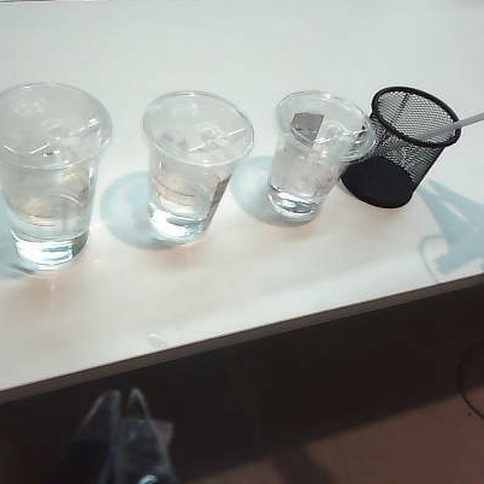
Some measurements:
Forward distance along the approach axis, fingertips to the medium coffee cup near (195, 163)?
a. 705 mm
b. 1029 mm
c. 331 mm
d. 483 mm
c
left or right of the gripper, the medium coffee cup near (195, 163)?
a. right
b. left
a
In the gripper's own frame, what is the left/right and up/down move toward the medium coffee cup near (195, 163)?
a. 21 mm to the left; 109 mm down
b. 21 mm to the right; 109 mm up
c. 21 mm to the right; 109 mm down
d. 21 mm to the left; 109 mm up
c
